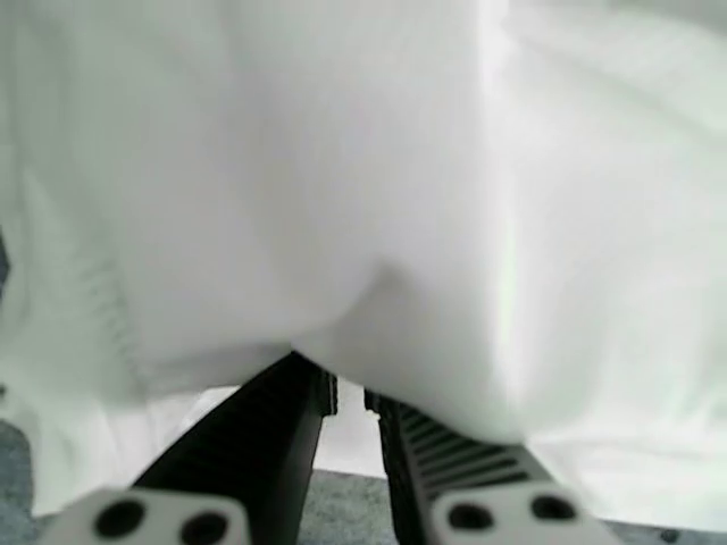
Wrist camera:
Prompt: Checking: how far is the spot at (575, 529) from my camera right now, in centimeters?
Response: 8

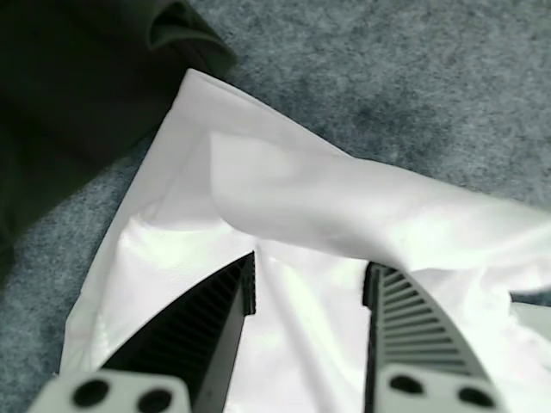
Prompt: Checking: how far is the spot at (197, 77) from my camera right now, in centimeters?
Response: 14

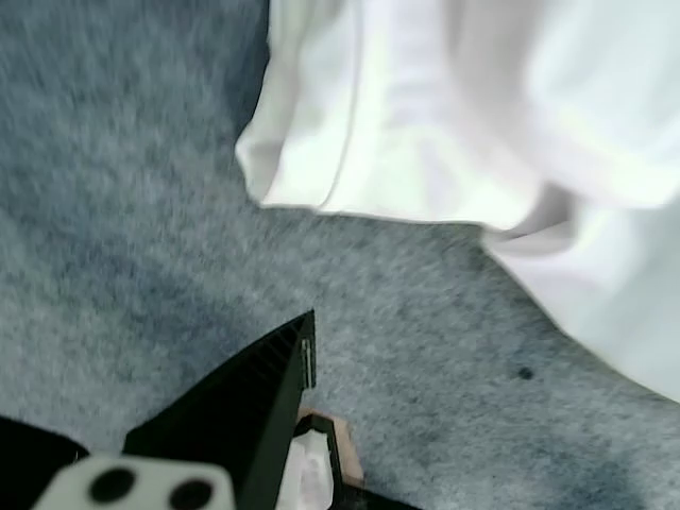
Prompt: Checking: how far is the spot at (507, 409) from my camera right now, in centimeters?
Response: 25

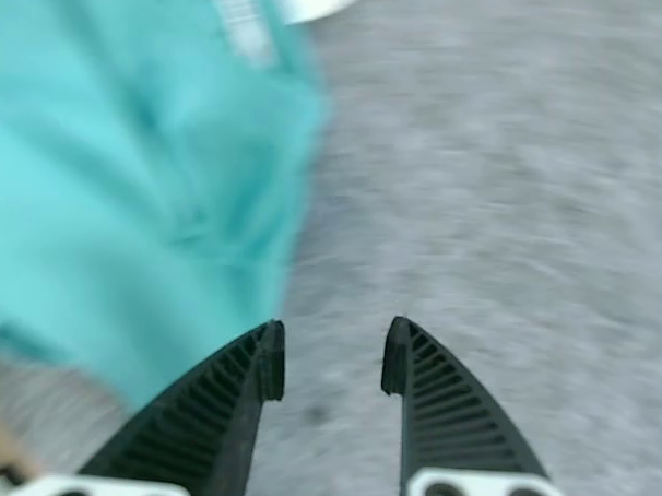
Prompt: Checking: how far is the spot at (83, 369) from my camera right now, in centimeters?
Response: 19

